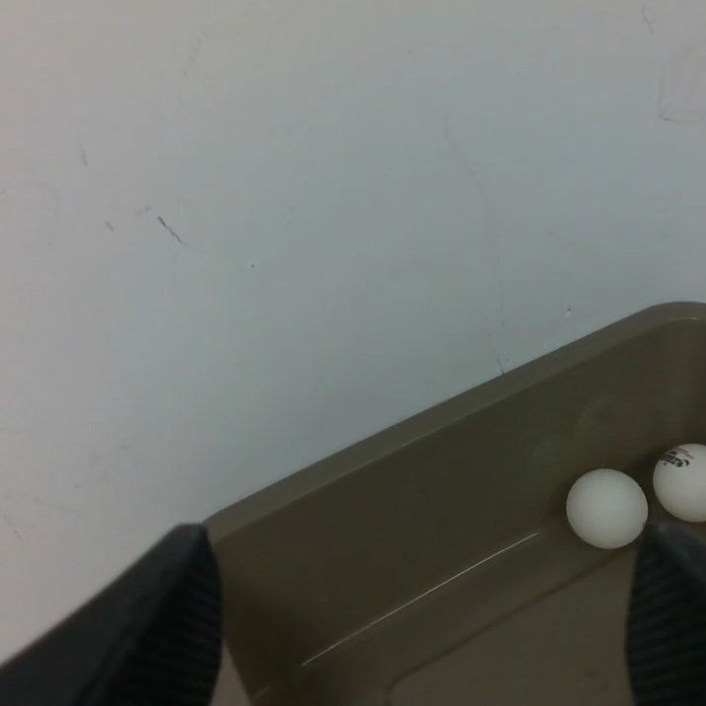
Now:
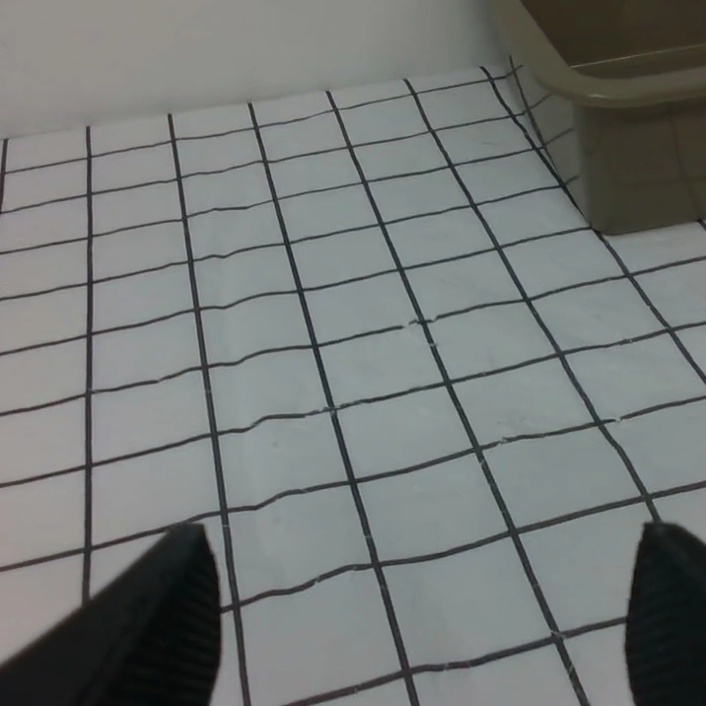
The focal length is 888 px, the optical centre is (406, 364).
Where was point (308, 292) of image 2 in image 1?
out of view
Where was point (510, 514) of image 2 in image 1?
out of view
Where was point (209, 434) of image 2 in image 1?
out of view
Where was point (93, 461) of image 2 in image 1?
out of view
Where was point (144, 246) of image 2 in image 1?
out of view
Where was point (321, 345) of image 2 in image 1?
out of view
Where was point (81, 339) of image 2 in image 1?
out of view
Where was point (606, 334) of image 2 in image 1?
out of view
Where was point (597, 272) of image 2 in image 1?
out of view
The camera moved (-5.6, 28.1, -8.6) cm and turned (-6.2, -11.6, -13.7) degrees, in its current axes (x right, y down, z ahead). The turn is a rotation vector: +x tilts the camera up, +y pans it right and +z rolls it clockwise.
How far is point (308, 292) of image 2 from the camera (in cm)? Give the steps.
Same point in image 1: out of view, so can't triangulate
Depth by eye ≈ 41.4 cm
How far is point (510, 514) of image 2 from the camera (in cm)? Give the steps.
Same point in image 1: out of view, so can't triangulate
Depth by eye ≈ 31.2 cm
